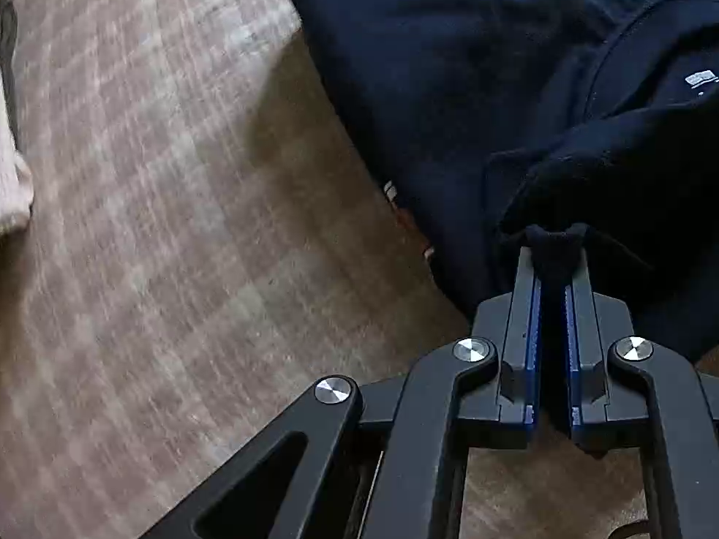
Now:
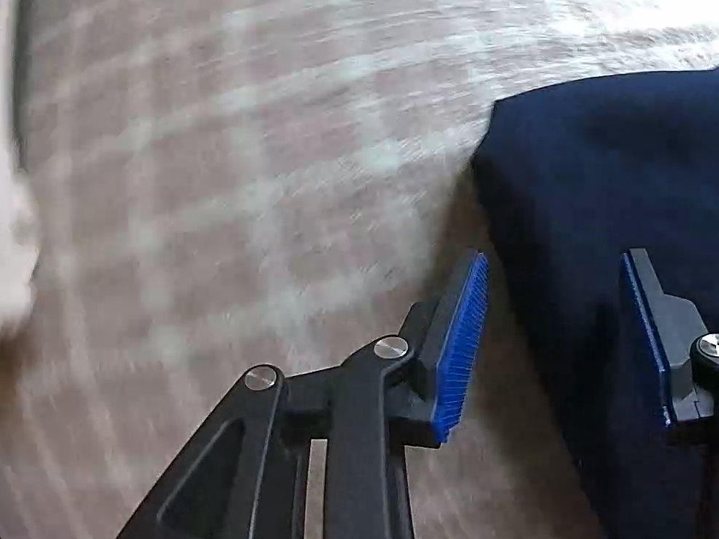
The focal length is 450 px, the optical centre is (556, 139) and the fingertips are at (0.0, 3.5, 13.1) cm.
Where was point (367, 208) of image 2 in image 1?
[231, 67]
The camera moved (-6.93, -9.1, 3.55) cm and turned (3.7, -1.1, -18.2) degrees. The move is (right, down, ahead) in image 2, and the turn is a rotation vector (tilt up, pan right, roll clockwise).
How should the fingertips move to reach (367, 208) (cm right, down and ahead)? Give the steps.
In image 1: (231, 67)
Lens distortion: too large to triangulate
Depth ≈ 13.7 cm
Right of the camera ≈ -6.2 cm
Down from the camera ≈ 2.3 cm
Offset = (right, down, depth) − fingertips = (-6.2, 2.3, 13.7) − (0.0, 3.5, 13.1) = (-6.2, -1.2, 0.6) cm
Would closing now pinch that exact spot? no
